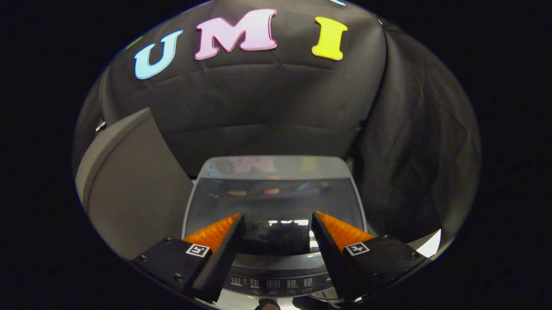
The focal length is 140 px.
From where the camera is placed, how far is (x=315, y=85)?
22.76 inches

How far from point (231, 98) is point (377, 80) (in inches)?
32.21

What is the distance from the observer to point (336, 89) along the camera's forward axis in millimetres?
593

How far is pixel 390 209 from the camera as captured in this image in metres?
0.546

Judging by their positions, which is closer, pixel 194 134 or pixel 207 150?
pixel 194 134

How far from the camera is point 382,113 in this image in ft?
1.922

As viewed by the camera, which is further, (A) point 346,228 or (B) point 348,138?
(B) point 348,138

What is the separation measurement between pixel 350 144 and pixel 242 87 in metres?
0.815

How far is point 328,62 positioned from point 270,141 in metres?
0.618

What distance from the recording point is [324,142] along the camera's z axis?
0.867m

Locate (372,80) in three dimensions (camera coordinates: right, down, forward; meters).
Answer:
(0.523, -0.496, 0.522)

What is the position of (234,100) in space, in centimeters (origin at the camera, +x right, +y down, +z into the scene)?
(-22.5, -32.3, 60.8)

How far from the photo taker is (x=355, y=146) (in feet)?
2.873

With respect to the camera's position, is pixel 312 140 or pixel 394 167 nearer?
pixel 394 167

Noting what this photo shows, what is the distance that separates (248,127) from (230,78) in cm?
32.6

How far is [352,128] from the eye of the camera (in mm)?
788

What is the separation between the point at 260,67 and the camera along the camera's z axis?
1.602 ft
